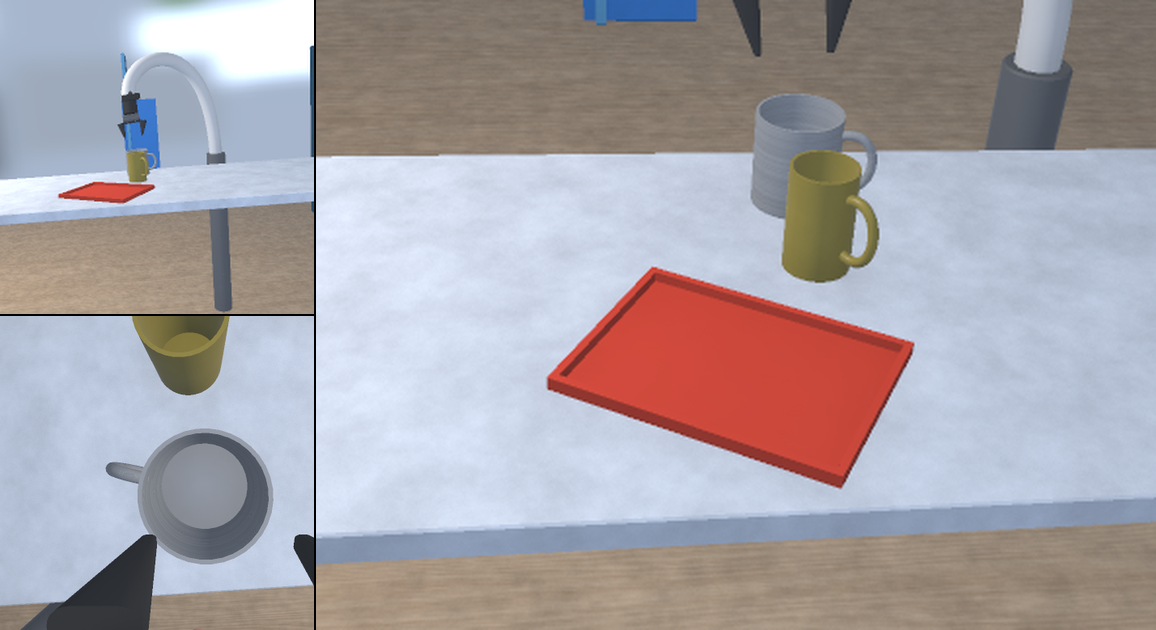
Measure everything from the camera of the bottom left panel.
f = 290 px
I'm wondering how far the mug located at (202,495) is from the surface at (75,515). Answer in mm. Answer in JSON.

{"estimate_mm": 132}

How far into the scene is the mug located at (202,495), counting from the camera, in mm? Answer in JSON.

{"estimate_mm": 283}

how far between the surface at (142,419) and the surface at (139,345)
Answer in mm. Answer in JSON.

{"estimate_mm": 76}

